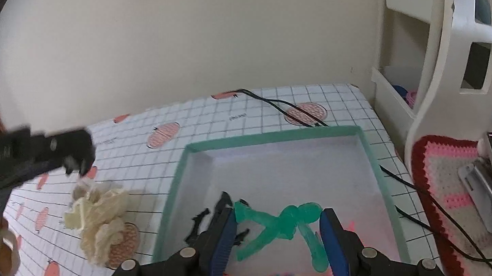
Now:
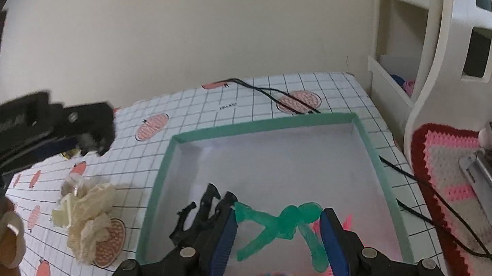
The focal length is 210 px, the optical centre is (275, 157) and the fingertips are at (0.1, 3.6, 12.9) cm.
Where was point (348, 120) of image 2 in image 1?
[352, 132]
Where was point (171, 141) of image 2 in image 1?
[184, 150]
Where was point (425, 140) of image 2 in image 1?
[424, 150]
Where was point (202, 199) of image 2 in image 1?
[216, 206]
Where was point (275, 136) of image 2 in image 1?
[284, 148]
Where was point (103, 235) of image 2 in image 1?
[117, 238]
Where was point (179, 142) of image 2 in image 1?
[191, 151]
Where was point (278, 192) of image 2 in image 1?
[285, 198]
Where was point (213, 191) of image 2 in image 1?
[226, 199]
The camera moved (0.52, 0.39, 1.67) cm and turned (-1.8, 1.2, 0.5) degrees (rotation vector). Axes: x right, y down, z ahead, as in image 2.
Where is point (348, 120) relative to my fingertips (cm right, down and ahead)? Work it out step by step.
In image 1: (352, 132)
Lens distortion: small
With the camera's turn undone = (352, 132) rotated by (1.8, -1.2, -0.5) degrees = (347, 125)
Shift in y = 125 − 120 = 5 px, too small to triangulate
Depth ≈ 23.7 cm
Right of the camera ≈ 8.7 cm
Down from the camera ≈ -4.5 cm
From the fingertips = (right, down, depth) − fingertips = (8.7, -4.5, 23.7) − (0.1, 3.6, 12.9) = (8.6, -8.1, 10.8) cm
Between the fingers? no
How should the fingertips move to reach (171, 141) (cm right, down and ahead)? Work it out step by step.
In image 1: (184, 150)
Lens distortion: small
With the camera's turn undone = (184, 150) rotated by (1.8, -1.2, -0.5) degrees = (178, 144)
Shift in x = 178 − 171 = 7 px, too small to triangulate
Depth ≈ 23.7 cm
Right of the camera ≈ -13.0 cm
Down from the camera ≈ -2.0 cm
From the fingertips = (right, down, depth) − fingertips = (-13.0, -2.0, 23.7) − (0.1, 3.6, 12.9) = (-13.1, -5.6, 10.8) cm
Between the fingers? no
